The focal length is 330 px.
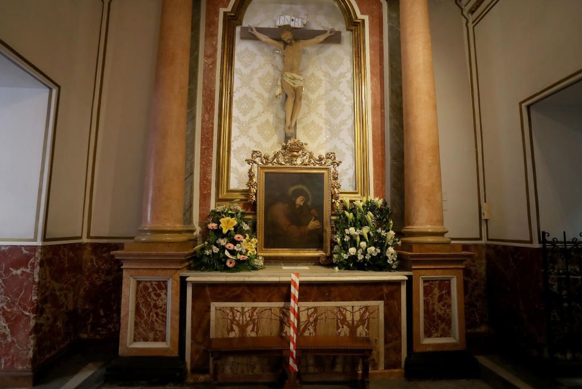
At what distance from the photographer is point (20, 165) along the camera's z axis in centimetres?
341

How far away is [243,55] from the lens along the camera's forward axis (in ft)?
16.1

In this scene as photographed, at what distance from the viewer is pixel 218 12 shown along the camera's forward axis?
4.84 meters

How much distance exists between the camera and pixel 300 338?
3.21 m

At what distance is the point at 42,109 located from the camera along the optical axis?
3513 mm

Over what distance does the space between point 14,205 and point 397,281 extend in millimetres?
4071

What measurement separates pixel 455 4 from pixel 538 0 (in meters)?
1.46

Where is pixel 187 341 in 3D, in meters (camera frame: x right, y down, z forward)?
(-1.05, 1.50, 3.34)

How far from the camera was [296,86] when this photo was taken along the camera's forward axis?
4.61 metres

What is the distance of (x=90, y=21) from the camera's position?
14.0 feet

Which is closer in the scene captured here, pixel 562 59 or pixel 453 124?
pixel 562 59

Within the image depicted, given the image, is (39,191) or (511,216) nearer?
(39,191)

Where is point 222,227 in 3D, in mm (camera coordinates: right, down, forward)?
(-792, 382, 3786)

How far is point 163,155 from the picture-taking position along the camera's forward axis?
3.87 metres

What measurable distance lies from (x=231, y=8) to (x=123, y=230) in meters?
3.53

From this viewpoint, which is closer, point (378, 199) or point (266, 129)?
point (378, 199)

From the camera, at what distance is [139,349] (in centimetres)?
331

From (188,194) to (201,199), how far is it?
193 millimetres

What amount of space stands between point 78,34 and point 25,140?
5.01ft

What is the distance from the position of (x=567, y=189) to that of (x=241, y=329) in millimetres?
4015

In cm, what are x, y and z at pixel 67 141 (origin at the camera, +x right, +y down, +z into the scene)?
(-263, -62, 384)
